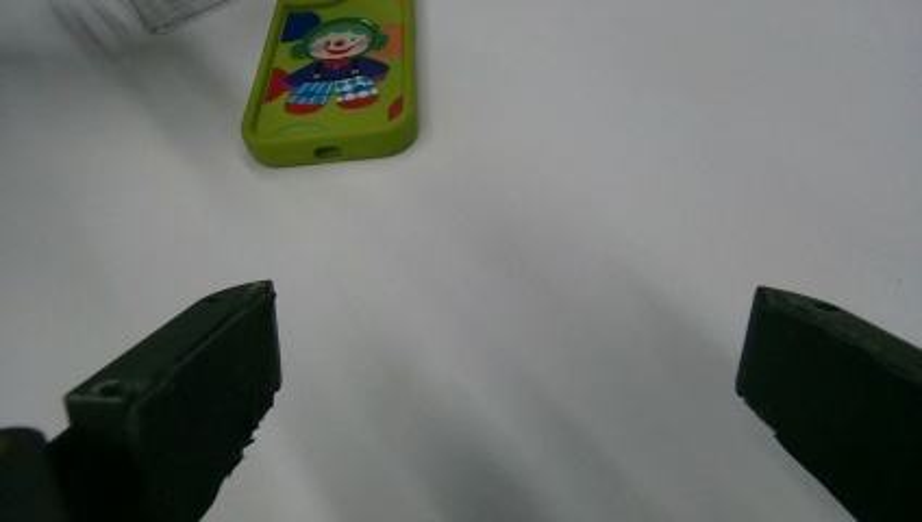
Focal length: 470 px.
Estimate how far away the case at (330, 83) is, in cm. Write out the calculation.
Actual size ~ 7.5 cm
Edges: (255, 83), (414, 83)
Size in the image = 414 - 255 = 159 px
Distance = focal length * actual size / size in the image = 470 * 7.5 / 159 = 22.2 cm
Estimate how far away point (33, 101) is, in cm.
24.9
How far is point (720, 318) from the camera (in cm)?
15.1
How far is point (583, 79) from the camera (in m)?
0.223
